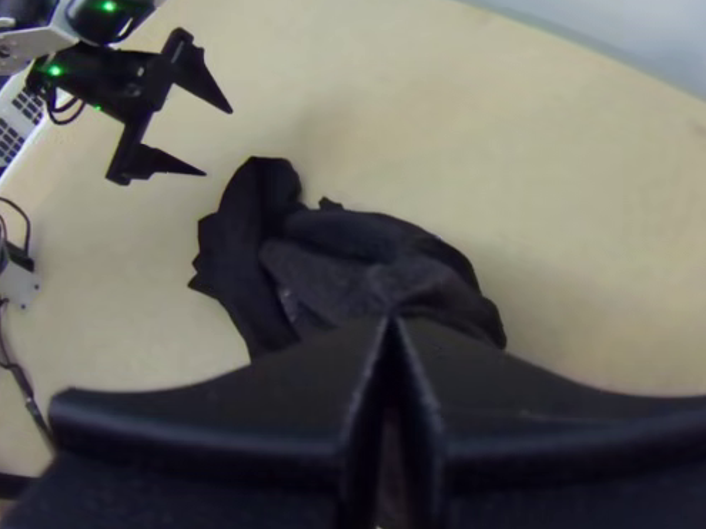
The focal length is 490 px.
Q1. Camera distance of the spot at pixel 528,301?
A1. 39.6 centimetres

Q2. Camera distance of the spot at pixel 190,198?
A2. 56.3 centimetres

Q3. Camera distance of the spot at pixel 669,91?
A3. 41.3 centimetres

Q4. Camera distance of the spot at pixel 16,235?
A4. 67.1 centimetres

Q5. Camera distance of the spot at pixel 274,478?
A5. 4.1 centimetres

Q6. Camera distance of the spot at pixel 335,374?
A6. 6.6 centimetres

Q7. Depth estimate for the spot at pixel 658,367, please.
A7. 33.8 centimetres

